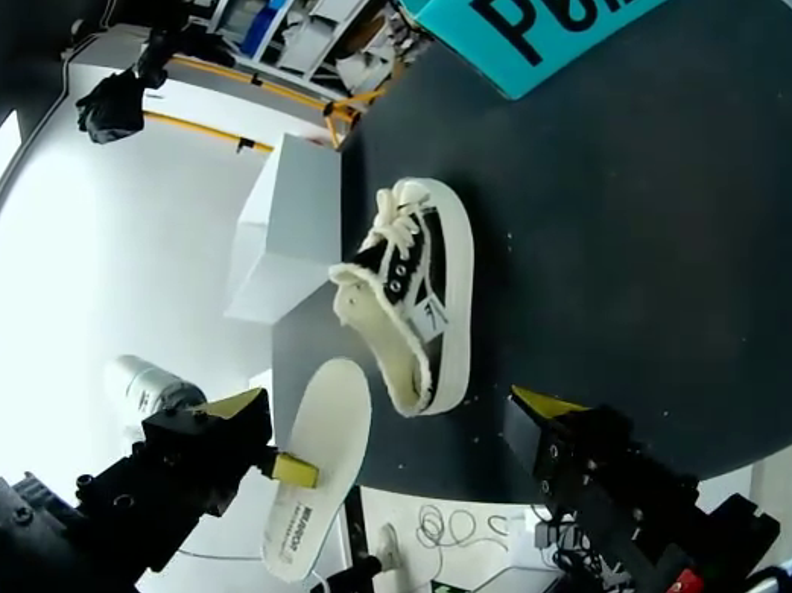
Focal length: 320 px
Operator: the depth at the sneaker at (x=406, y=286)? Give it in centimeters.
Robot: 28.7 centimeters
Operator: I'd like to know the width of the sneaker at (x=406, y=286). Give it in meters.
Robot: 0.139 meters
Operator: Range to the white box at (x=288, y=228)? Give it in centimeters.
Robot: 52.0 centimeters
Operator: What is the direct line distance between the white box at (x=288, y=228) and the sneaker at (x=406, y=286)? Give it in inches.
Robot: 12.3 inches
